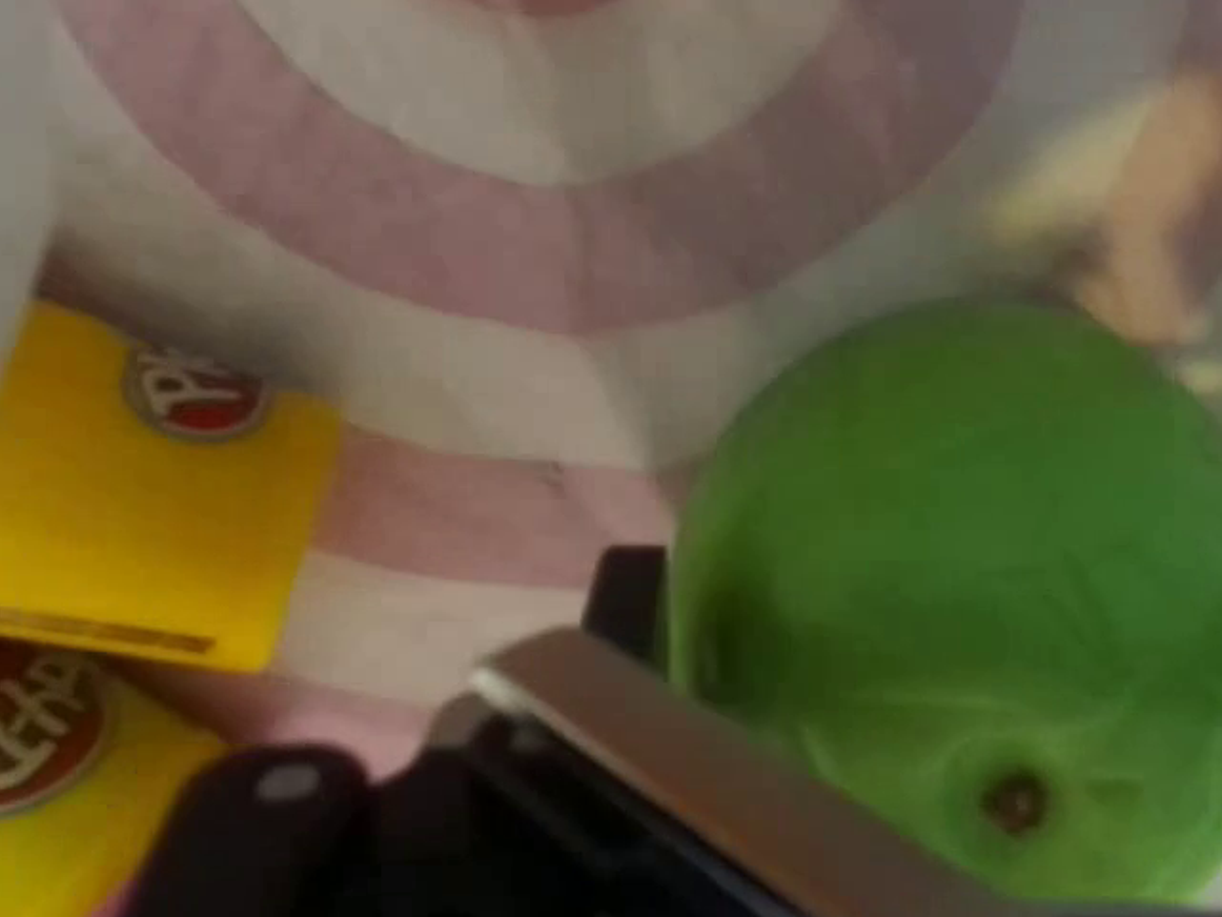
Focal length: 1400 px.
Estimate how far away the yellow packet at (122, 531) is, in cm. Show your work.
True span: about 3.8 cm
Endpoints: (83, 647), (183, 354)
Span in the image = sqrt((183 - 83)^2 + (647 - 354)^2) = 310 px
Distance = focal length * true span / span in the image = 1400 * 3.8 / 310 = 17.2 cm
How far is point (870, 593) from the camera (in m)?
0.141
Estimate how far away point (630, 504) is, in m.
0.201
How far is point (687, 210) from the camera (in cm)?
18.3
